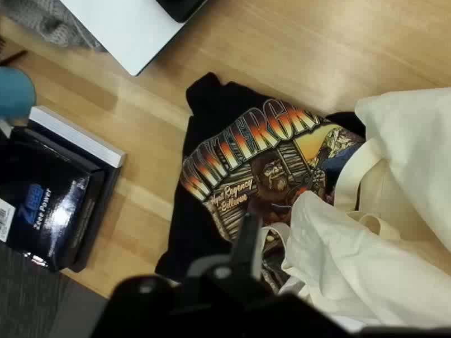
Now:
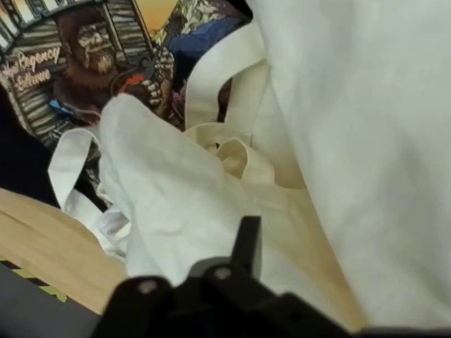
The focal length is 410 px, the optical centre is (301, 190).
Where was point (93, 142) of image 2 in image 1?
[271, 234]
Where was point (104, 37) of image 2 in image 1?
[279, 168]
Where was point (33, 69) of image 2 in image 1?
[235, 195]
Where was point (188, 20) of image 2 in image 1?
[332, 149]
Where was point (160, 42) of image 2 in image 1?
[314, 165]
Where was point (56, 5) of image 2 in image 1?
[250, 154]
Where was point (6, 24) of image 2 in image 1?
[219, 171]
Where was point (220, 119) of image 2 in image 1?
[356, 208]
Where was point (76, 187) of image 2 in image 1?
hidden
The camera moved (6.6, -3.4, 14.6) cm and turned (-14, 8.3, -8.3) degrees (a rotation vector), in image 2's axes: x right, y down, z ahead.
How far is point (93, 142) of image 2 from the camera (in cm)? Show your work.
In image 1: (271, 234)
Lens distortion: small
Without the rotation = (271, 234) rotated by (14, -8.3, 8.3) degrees = (211, 124)
Disparity in x = 211 - 93 = 118 px
Pixels from centre = 211 - 301 = -90 px
Depth = (focal length · move right - pixels from centre · move ahead) / disparity = (410 · 6.6 - (-90) · 14.6) / 118 = (2706 - (-1314)) / 118 = 4020 / 118 = 34.1 cm
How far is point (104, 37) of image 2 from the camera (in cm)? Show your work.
In image 1: (279, 168)
Lens distortion: small
Without the rotation = (279, 168) rotated by (14, -8.3, 8.3) degrees = (227, 55)
Disparity in x = 227 - 104 = 123 px
Pixels from centre = 227 - 301 = -74 px
Depth = (focal length · move right - pixels from centre · move ahead) / disparity = (410 · 6.6 - (-74) · 14.6) / 123 = (2706 - (-1080.4)) / 123 = 3786.4 / 123 = 30.8 cm
